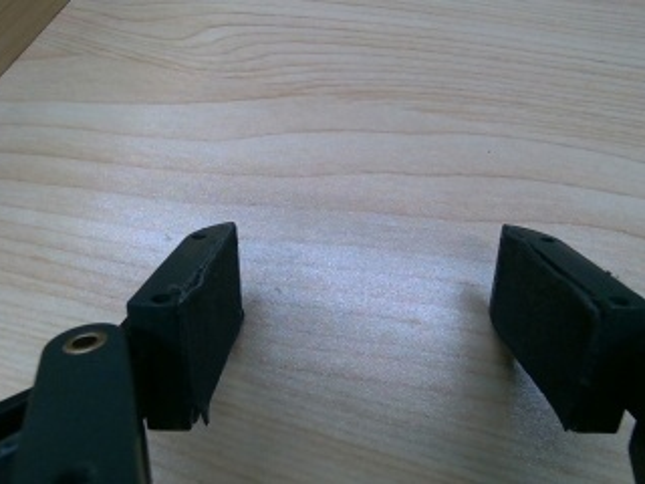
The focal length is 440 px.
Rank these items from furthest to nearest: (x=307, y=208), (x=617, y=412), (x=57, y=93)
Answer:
(x=57, y=93)
(x=307, y=208)
(x=617, y=412)

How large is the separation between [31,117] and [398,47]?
12.2cm

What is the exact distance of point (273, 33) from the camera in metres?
0.157

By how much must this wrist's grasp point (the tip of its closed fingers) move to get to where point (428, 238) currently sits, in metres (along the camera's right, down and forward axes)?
(0.017, -0.007, 0.003)

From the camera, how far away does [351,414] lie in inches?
3.74

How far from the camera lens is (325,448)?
0.301 feet

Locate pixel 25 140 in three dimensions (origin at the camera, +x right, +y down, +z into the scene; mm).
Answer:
(-90, -31, 134)

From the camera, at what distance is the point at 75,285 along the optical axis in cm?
11.1

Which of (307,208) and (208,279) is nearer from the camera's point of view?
(208,279)

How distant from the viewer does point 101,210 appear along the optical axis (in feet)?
0.398

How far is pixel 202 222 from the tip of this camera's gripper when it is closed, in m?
0.046

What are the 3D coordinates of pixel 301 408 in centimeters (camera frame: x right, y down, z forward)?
(-0.5, 3.6, 9.6)

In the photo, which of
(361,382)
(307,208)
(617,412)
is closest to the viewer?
(617,412)

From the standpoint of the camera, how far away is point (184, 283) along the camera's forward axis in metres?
0.070

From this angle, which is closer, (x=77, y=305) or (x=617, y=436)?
(x=617, y=436)

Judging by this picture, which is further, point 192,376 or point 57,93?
point 57,93

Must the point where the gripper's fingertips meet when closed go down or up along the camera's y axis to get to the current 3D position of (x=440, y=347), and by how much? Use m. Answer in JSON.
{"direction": "down", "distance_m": 0.018}

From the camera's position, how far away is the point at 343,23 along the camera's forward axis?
15.9 cm

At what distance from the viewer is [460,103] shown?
13.9 cm

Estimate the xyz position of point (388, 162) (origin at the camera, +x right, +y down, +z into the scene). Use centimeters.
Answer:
(1.9, -2.3, 12.8)

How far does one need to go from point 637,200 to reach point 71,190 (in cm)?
16.0

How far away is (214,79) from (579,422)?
0.136m

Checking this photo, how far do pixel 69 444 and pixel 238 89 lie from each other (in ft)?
0.390

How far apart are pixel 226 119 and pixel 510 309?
0.325 ft

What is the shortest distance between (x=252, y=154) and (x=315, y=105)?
1.06 inches

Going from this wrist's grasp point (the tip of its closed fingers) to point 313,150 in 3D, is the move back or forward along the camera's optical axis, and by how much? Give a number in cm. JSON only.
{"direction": "forward", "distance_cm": 1.8}

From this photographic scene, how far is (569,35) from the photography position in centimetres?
15.5
